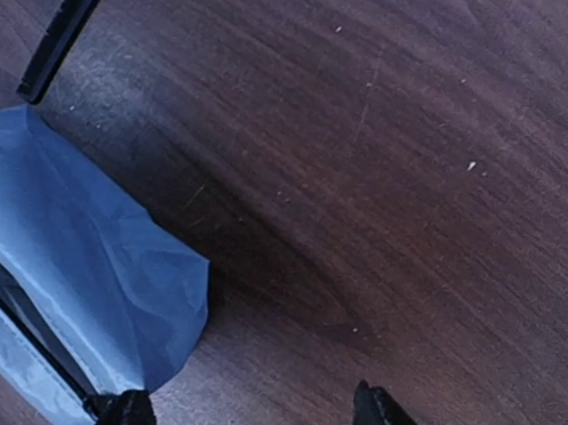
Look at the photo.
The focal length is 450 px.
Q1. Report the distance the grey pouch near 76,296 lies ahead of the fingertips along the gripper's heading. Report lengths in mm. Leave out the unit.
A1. 47

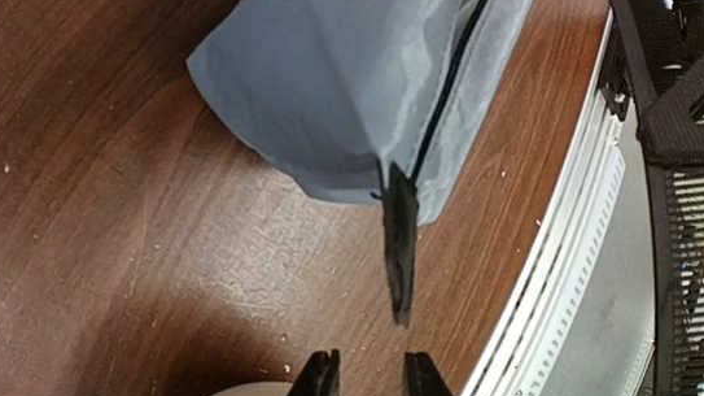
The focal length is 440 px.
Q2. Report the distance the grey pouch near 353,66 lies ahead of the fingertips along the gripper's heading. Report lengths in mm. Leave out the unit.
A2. 45

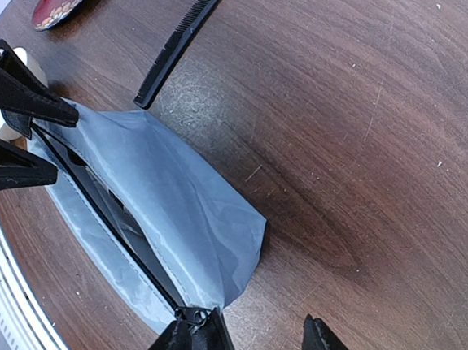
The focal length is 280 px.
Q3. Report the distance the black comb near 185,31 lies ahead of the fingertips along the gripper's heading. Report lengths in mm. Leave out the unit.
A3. 219

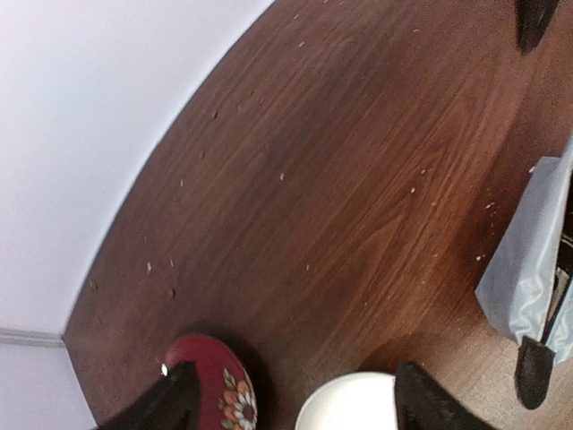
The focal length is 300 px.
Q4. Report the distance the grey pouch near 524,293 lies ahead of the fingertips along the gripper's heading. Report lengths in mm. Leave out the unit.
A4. 42

